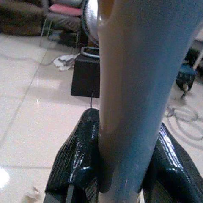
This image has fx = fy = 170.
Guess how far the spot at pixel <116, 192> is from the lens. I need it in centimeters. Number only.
6.7
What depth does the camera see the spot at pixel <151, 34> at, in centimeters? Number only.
4.9
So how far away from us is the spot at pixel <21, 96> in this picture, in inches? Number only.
44.8
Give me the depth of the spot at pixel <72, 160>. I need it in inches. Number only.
2.2
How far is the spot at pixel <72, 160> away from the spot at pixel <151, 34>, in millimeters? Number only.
46
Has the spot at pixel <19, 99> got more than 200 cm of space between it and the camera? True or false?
False
